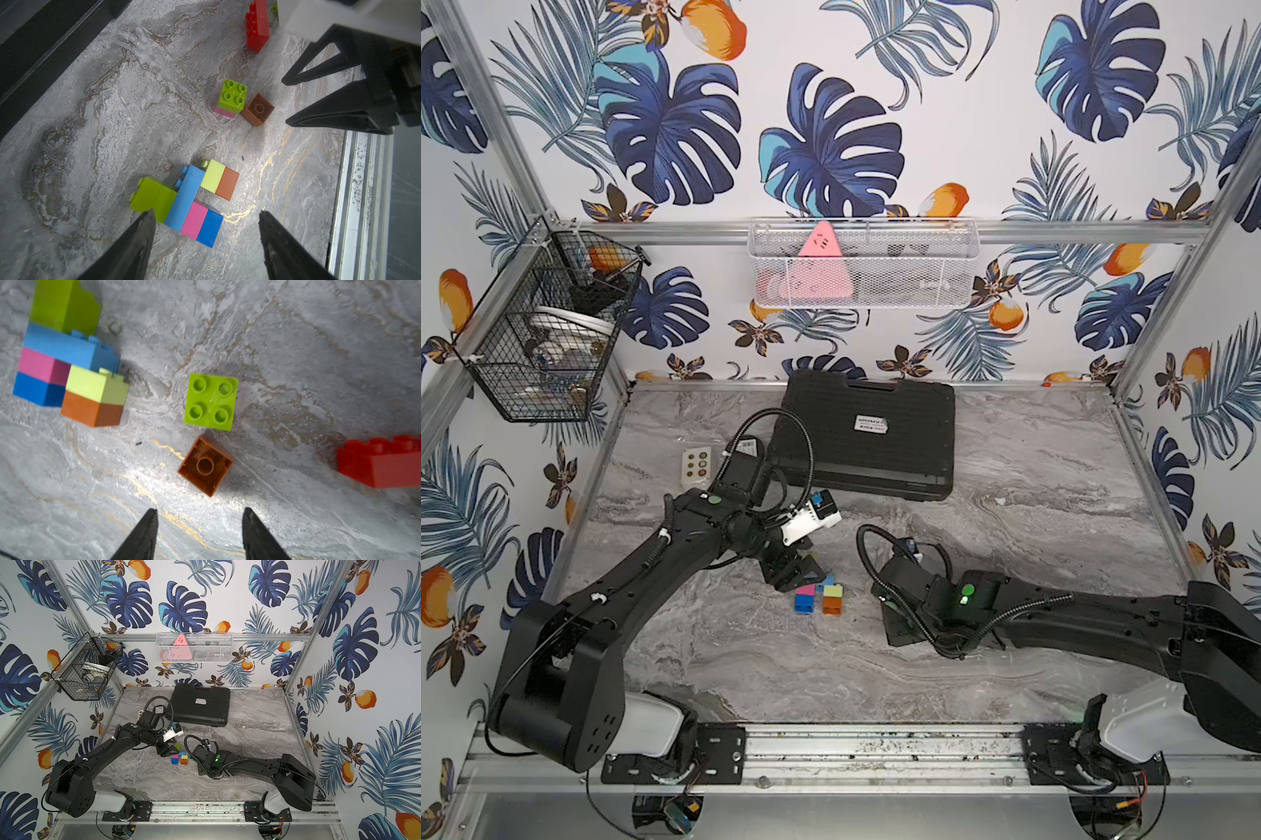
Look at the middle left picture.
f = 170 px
If the end effector travels 3 cm straight along where it's pointed, does it stop short of the red brick at (390,463)? (Y/N)
N
Teleop check: in the wrist view, should I jog up or down to line up with the lime brick at (210,402), and how far?
The lime brick at (210,402) is 5.2 cm up.
Could you tell me the side and height adjustment to line the gripper up with the red brick at (390,463)?
Move 11.5 cm right and 2.3 cm up to align with the red brick at (390,463).
How much lateral travel brings the tool tip in line with the lime brick at (210,402)?
0.5 cm right.
